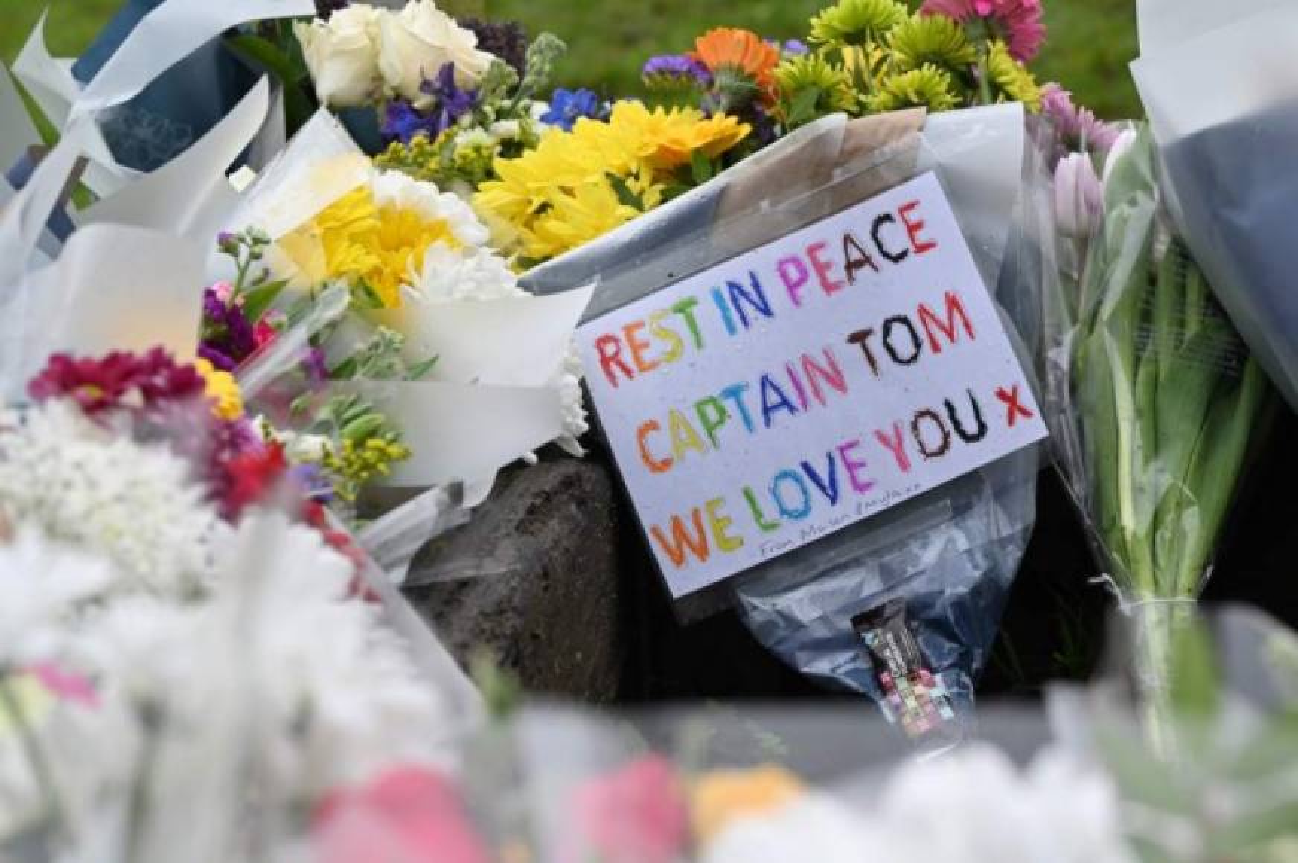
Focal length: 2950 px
Edge to edge, the cellophane flower wrapping at (934, 530) spans 0.3 meters.
Measured in 3D, the distance from the white card at (806, 384) to the bouquet of flowers at (1149, 400) is 0.2 meters.
The span of the white card along its longest direction is 0.3 meters.
